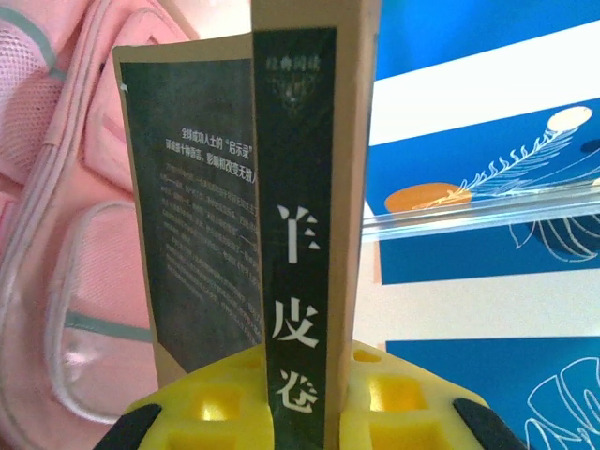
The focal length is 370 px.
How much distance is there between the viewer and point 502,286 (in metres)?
0.679

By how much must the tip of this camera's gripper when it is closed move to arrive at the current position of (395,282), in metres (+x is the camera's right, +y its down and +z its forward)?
(0.192, 0.088, 0.663)

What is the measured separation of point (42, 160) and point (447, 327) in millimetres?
678

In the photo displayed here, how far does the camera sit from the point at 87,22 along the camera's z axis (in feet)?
0.871

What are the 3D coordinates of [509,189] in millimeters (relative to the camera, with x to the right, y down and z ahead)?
(381, -60, 667)

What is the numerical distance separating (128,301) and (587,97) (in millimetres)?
553

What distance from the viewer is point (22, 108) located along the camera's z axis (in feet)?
0.752

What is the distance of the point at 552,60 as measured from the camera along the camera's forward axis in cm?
40.0

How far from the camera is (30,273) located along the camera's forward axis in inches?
8.26

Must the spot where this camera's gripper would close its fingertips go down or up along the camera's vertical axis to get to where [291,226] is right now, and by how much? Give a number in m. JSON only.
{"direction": "up", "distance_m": 0.034}

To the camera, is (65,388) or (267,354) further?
(65,388)

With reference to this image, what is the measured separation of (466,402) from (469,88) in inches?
18.15

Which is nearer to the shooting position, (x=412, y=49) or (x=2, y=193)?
(x=2, y=193)

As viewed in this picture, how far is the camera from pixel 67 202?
0.235 metres

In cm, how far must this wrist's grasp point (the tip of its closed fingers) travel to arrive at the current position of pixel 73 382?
18.1

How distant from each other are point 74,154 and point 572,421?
0.753m

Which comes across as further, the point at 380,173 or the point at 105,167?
the point at 380,173

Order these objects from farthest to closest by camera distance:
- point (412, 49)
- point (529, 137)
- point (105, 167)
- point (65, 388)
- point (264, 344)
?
point (529, 137) > point (412, 49) > point (105, 167) > point (65, 388) > point (264, 344)

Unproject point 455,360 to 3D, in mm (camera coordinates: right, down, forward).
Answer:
(280, 250, 664)

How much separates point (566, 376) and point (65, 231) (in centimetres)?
73.0

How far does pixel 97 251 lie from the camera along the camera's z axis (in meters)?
0.237

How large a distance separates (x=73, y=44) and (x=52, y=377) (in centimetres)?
22.5

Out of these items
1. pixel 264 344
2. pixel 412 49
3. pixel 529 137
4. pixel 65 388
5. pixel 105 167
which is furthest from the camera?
pixel 529 137

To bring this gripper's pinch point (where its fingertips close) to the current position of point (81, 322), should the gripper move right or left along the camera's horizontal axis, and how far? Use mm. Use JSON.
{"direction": "left", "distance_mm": 132}

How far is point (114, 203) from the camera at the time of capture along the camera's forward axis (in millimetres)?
256

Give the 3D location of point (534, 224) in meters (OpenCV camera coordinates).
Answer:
(0.445, 0.003, 0.695)

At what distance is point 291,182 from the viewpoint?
0.055 m
